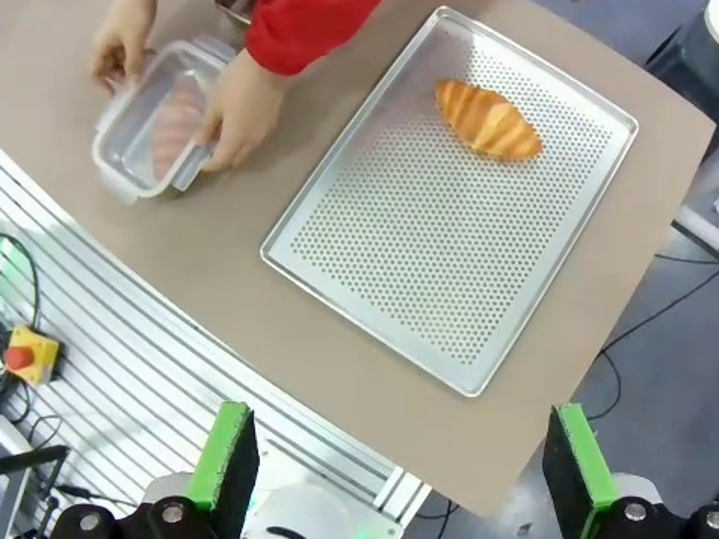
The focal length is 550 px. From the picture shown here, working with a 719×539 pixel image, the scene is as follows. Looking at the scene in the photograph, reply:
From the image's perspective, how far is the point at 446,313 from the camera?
623 mm

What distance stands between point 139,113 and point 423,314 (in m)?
0.45

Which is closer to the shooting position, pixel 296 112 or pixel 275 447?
pixel 296 112

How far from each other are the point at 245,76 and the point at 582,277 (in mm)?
445

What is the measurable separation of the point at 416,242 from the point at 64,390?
24.86 inches

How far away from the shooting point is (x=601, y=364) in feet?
4.80

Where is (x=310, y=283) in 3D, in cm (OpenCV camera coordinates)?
(-5.8, 1.6, 64.3)

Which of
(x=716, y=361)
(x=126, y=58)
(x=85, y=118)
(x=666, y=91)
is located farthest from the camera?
(x=716, y=361)

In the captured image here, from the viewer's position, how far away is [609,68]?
0.64 m

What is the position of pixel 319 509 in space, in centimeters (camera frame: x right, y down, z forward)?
(-5.7, 31.6, 67.5)

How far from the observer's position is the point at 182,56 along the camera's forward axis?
655 mm

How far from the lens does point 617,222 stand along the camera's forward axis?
2.022ft

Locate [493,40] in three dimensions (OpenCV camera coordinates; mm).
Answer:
(171, -301, 659)

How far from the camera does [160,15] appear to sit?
0.72 metres

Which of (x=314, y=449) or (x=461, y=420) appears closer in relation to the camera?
(x=461, y=420)

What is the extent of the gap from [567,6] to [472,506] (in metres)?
1.67

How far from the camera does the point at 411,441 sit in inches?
24.04

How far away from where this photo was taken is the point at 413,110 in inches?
25.89

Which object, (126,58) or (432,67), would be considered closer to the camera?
(126,58)

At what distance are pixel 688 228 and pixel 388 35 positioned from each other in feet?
4.10

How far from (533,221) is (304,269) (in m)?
0.28

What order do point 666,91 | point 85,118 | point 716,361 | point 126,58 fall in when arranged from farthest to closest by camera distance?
1. point 716,361
2. point 85,118
3. point 666,91
4. point 126,58

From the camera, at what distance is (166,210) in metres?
0.68
